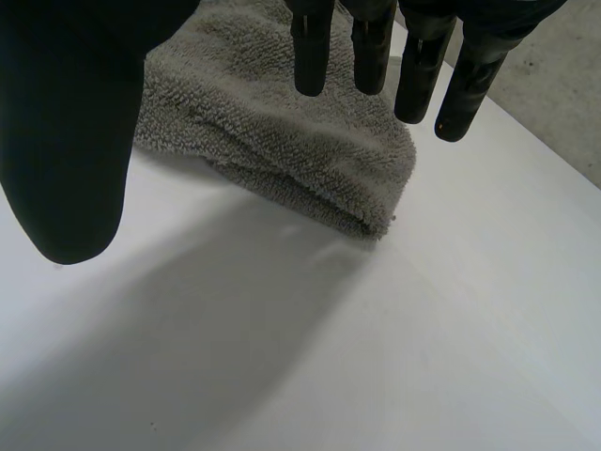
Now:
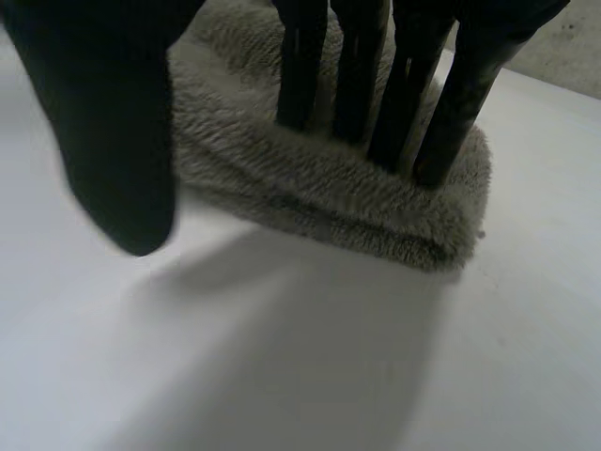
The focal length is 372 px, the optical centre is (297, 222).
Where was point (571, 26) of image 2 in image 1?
[531, 64]
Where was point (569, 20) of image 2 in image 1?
[531, 57]
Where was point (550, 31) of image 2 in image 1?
[515, 62]
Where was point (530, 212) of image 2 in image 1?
[415, 208]
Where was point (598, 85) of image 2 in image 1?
[536, 120]
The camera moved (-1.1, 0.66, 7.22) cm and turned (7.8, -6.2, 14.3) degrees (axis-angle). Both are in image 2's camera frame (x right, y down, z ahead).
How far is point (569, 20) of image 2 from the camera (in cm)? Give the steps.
In image 1: (531, 57)
Lens distortion: small
Without the rotation = (531, 57) rotated by (-7.8, 6.2, -14.3) degrees = (530, 48)
Disparity in x = 530 - 569 = -39 px
Pixels from centre = 530 - 297 = 233 px
Depth = (focal length * move right - pixels from centre * move ahead) / disparity = (372 * (-1.1) - 233 * 7.22) / (-39) = (-409.2 - 1682.26) / (-39) = -2091.46 / (-39) = 53.6 cm
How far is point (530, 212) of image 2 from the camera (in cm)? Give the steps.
In image 1: (415, 208)
Lens distortion: small
Without the rotation = (415, 208) rotated by (-7.8, 6.2, -14.3) degrees = (459, 224)
Disparity in x = 459 - 530 = -71 px
Pixels from centre = 459 - 297 = 162 px
Depth = (focal length * move right - pixels from centre * move ahead) / disparity = (372 * (-1.1) - 162 * 7.22) / (-71) = (-409.2 - 1169.64) / (-71) = -1578.84 / (-71) = 22.2 cm
